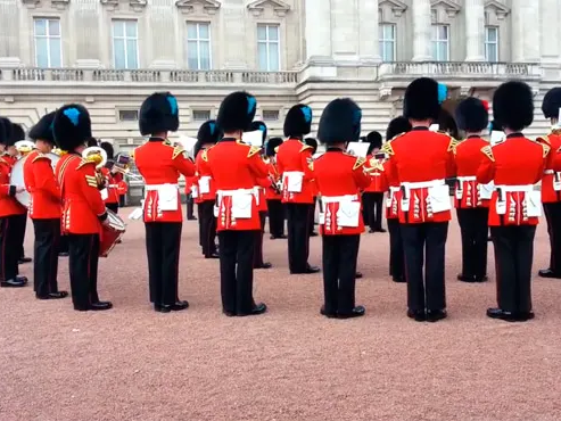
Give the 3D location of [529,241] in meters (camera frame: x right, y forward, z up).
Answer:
(1.93, 5.15, -0.24)

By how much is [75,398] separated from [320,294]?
10.2 feet

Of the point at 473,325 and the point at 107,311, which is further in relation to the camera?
the point at 107,311

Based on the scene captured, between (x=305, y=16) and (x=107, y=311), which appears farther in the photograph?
(x=305, y=16)

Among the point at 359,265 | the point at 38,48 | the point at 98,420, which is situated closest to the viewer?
the point at 98,420

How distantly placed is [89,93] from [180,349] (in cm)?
2024

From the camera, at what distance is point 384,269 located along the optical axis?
7.81 meters

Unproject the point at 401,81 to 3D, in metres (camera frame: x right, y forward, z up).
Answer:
(4.26, 23.52, 4.56)

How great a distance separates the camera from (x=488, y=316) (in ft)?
17.4

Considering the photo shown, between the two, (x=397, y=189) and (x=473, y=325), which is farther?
(x=397, y=189)

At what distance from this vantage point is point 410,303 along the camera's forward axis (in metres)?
5.31

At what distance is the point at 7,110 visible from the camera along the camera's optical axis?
74.3 feet

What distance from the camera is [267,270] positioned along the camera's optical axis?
8.00 m

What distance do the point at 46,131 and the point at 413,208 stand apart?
3.69 meters

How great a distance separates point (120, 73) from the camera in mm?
23668

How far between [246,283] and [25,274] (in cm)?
384

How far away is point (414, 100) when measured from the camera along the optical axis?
5.24 meters

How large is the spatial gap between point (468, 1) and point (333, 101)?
22561 millimetres

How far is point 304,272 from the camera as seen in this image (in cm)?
772

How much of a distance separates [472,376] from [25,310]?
406 centimetres

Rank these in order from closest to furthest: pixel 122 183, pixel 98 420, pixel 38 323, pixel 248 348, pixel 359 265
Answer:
pixel 98 420, pixel 248 348, pixel 38 323, pixel 359 265, pixel 122 183

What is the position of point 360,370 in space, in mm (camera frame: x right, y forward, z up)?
(484, 4044, -971)

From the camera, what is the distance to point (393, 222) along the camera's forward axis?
6870 millimetres
